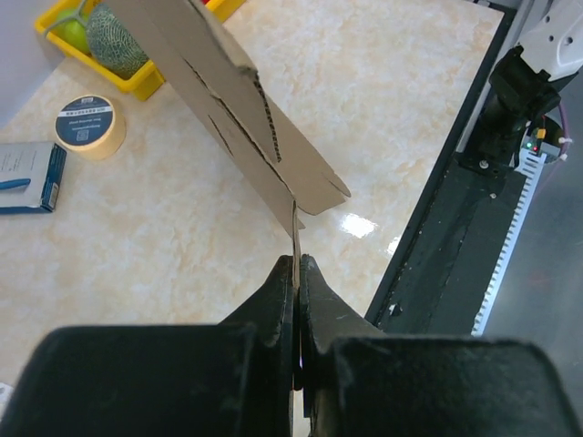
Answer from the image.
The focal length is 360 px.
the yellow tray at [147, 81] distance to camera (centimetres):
60.1
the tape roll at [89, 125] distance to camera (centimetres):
57.3
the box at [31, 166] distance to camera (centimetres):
56.0
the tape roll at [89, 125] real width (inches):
4.3
